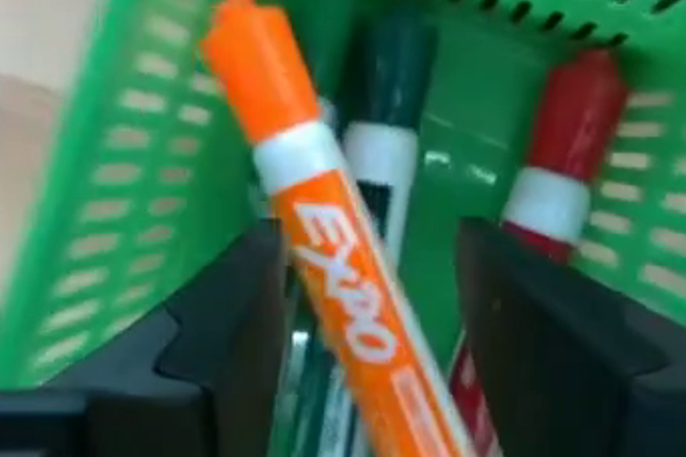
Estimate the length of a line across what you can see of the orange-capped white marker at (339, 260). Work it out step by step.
Physical size ≈ 1.6 cm
Endpoints: (301, 278), (378, 244)
Apparent size = √((378 - 301)² + (278 - 244)²) = 84 px
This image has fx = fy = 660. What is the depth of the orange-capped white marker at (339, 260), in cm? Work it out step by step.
Depth = focal length × physical size / apparent size = 660 × 1.6 / 84 = 12.6 cm
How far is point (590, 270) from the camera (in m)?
0.138
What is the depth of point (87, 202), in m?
0.112
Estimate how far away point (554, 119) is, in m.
0.142
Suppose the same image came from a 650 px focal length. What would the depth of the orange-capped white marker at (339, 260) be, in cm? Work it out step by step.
Depth = focal length × physical size / apparent size = 650 × 1.6 / 84 = 12.4 cm
